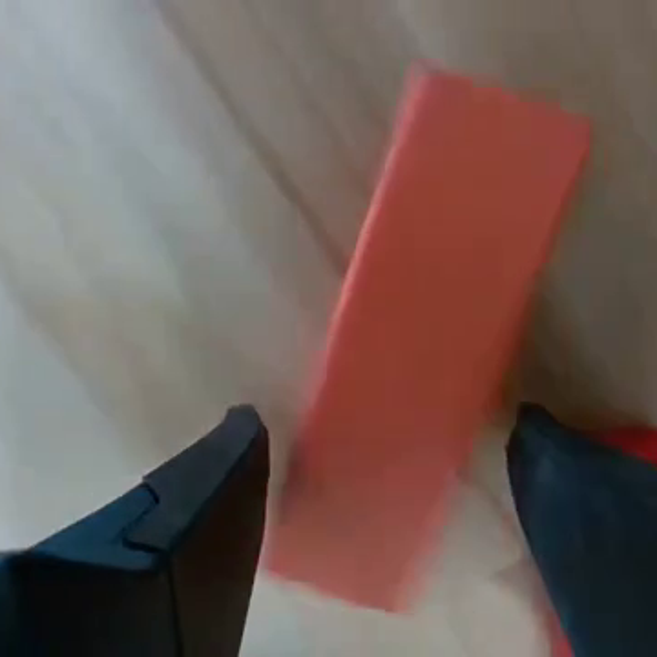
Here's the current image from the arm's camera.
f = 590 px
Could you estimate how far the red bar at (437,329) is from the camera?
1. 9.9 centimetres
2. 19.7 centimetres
1.

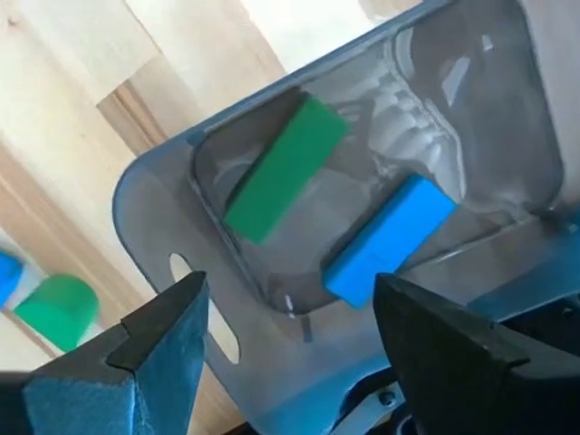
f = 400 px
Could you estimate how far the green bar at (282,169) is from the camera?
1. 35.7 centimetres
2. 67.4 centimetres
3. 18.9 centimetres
3.

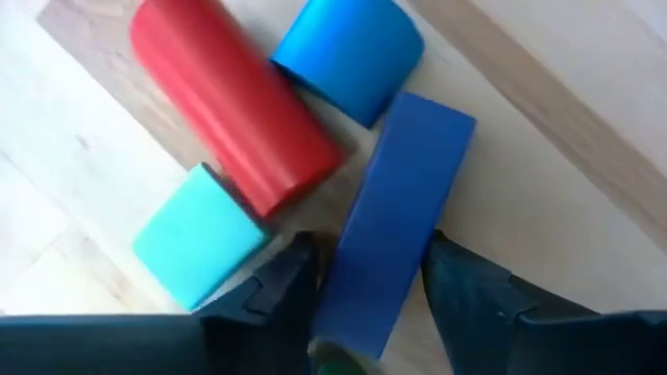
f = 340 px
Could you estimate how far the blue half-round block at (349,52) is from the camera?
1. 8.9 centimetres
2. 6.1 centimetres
1.

